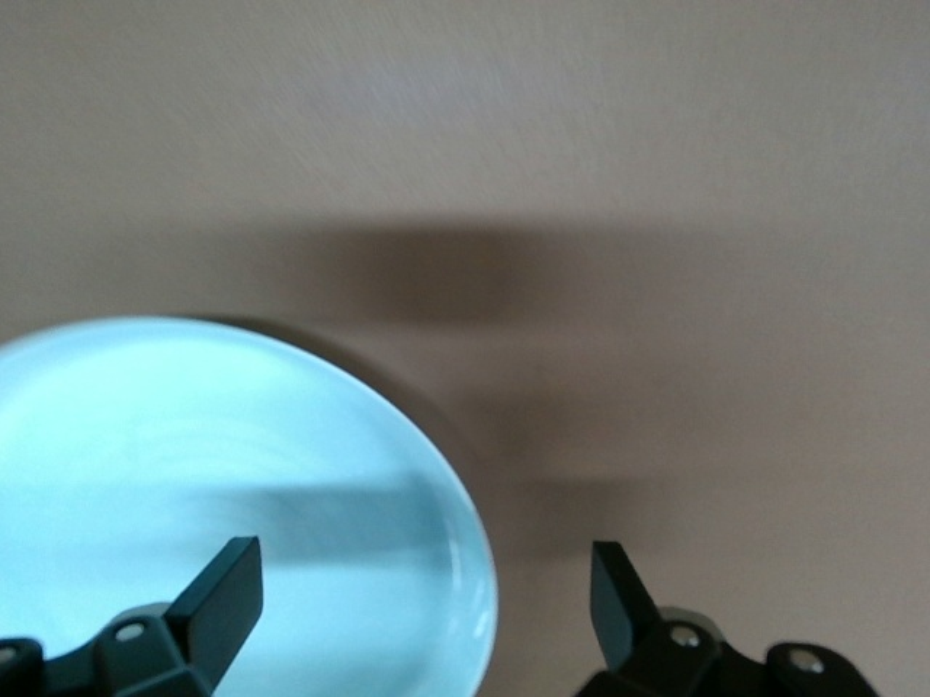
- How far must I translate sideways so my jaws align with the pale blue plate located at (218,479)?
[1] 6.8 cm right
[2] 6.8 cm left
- 2
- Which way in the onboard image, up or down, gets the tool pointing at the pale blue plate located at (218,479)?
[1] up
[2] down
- 1
